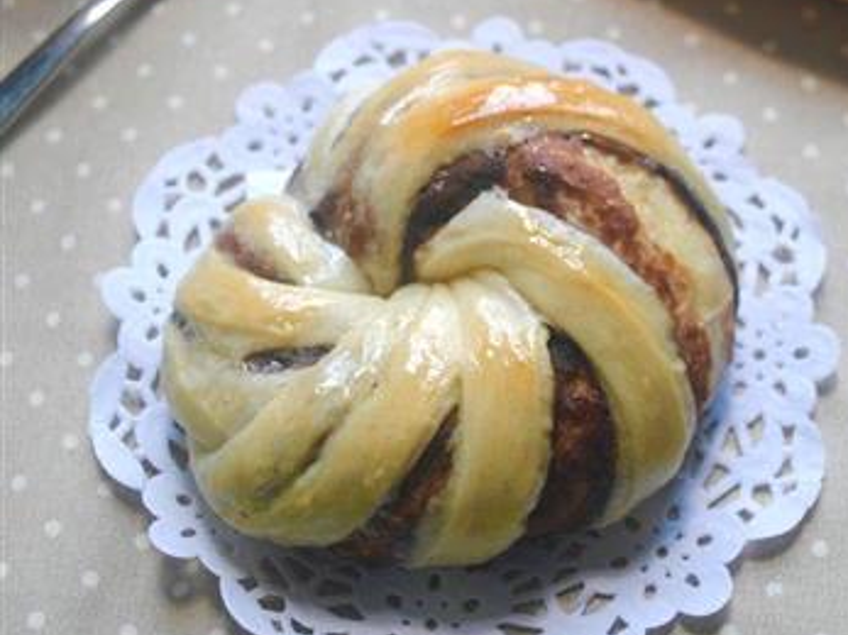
Estimate depth: the surface at (57, 189).
48.3 cm.
Estimate depth: the white paper doily @ (531, 584).
42.0 cm.
Estimate depth: the braided bread roll @ (458, 321).
40.7 cm.
Estimate depth: the surface at (771, 457).
43.8 cm.
Estimate depth: the surface at (768, 599).
42.9 cm.
Estimate depth: the surface at (470, 96).
42.7 cm.
Distance from the braided bread roll @ (458, 321) to the white paper doily @ (531, 584)?
5.3 cm.
